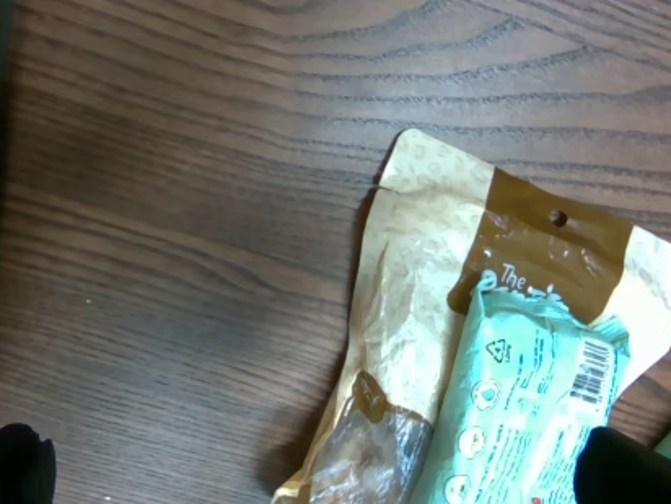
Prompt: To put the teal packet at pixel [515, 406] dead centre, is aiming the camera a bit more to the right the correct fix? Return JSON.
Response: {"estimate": "yes"}

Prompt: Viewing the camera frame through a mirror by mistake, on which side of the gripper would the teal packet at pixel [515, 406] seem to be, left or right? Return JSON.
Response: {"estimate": "left"}

